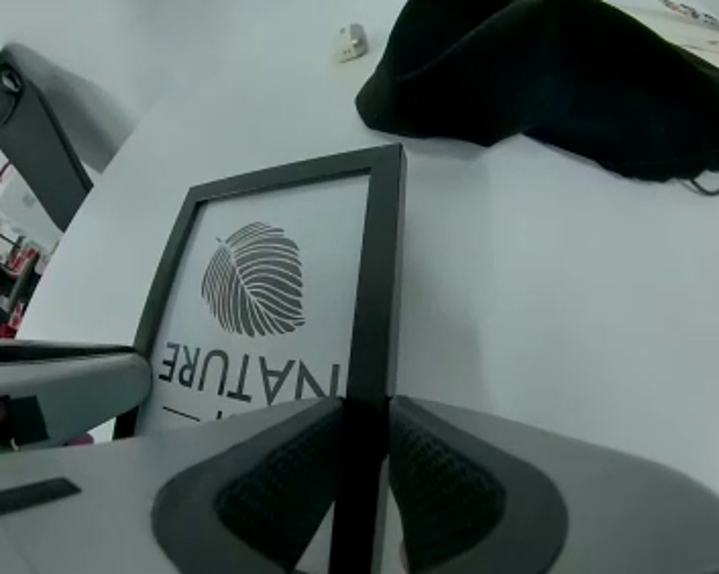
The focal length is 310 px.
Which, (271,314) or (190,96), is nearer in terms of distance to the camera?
(271,314)

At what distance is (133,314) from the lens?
234mm

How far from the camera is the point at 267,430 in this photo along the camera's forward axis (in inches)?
3.34

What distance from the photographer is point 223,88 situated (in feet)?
1.221

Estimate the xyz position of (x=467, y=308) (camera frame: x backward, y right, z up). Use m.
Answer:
(-0.144, 0.052, -0.011)

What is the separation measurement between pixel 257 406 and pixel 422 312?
89mm

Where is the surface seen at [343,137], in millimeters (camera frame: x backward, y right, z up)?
(-226, -13, 119)

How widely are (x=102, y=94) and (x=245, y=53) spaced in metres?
0.510

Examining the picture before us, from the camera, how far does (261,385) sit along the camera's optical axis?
0.133 m

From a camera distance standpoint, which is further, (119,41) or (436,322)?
(119,41)

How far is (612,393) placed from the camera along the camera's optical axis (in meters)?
0.107

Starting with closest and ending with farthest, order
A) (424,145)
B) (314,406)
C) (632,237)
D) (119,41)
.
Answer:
(314,406)
(632,237)
(424,145)
(119,41)

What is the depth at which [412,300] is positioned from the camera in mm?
155

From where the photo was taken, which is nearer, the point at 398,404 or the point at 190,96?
the point at 398,404

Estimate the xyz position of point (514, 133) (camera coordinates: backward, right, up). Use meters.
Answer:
(-0.156, 0.093, 0.089)

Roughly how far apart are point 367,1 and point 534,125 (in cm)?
34.8

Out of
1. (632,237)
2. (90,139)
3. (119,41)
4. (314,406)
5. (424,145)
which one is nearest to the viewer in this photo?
(314,406)

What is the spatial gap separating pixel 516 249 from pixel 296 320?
114 mm

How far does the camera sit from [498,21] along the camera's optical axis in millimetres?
121

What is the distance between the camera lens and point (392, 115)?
0.610ft

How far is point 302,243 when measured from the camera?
5.61 inches

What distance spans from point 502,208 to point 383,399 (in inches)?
4.65

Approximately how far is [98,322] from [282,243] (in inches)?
9.80
